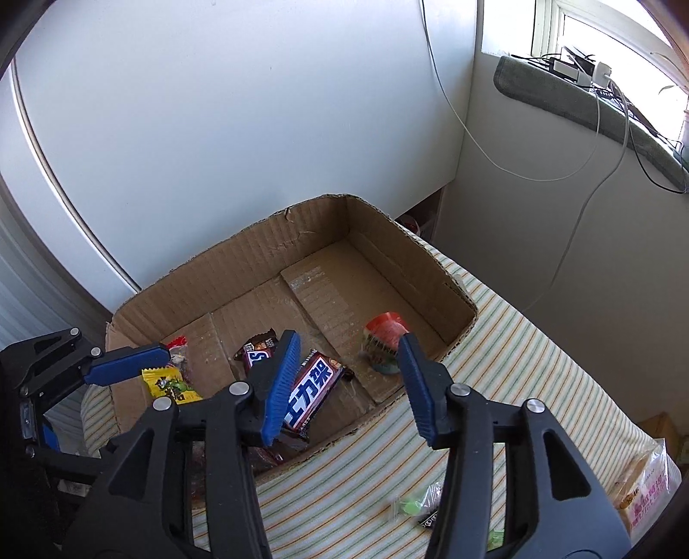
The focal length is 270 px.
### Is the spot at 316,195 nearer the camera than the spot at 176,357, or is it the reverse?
the spot at 176,357

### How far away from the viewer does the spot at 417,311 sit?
221 mm

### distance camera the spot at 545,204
396 mm

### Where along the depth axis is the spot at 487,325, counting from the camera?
211 mm

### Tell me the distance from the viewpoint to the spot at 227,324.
224 mm

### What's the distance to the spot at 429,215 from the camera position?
669 mm

